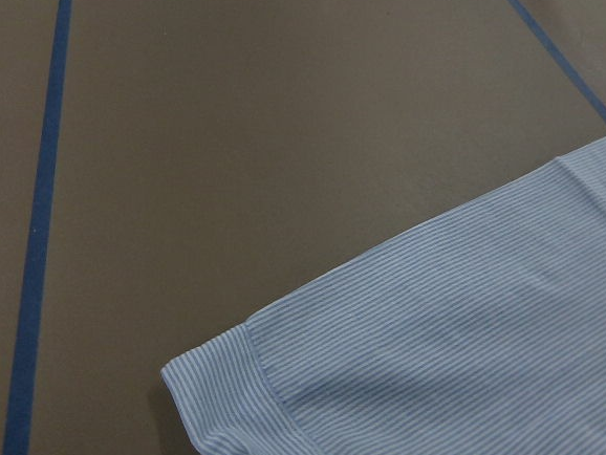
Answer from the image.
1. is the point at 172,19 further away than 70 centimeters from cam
No
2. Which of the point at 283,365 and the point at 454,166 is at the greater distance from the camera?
The point at 454,166
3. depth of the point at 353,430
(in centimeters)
22 centimeters
